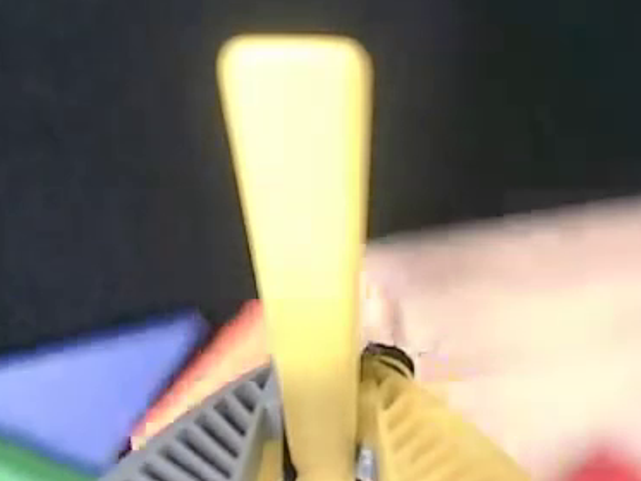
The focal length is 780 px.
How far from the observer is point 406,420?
11.2cm

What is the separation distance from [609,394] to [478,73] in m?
0.081

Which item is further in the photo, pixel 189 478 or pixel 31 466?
pixel 31 466

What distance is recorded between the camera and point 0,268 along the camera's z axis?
6.73 inches

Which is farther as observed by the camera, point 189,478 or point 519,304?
point 519,304

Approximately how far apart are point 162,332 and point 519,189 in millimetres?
85

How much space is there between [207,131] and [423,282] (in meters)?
0.057

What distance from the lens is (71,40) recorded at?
162 mm

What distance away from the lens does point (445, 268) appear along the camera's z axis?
0.173 meters

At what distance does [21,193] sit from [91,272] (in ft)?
0.072

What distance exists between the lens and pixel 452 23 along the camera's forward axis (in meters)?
0.163

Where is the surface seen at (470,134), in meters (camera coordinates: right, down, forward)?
(0.032, -0.023, 0.169)

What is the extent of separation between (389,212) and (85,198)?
6.5cm

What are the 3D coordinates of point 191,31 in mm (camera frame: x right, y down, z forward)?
(-26, -42, 162)

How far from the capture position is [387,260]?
174mm

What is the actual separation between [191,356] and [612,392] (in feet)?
0.322

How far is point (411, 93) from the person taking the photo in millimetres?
166

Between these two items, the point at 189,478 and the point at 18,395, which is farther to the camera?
the point at 18,395

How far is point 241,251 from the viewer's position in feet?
0.566

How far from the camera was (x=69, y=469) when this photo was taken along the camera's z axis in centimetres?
17.4

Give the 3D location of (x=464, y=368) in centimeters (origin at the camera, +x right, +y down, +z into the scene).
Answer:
(3.3, 3.0, 17.8)
